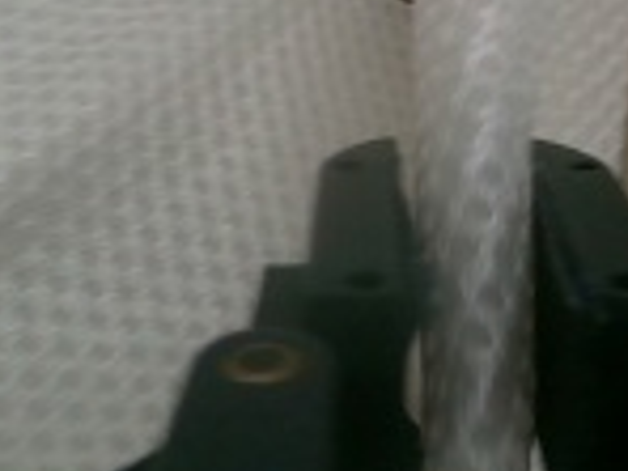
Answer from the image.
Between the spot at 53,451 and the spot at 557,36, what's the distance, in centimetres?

Estimated: 9 cm.

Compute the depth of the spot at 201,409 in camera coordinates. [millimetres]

That's 65 mm.

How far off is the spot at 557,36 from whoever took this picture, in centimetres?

I'd say 13 cm.

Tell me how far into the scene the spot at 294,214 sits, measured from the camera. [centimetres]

About 15 cm.

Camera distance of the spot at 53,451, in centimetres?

Looks like 12 cm.

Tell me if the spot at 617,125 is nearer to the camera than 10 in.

Yep

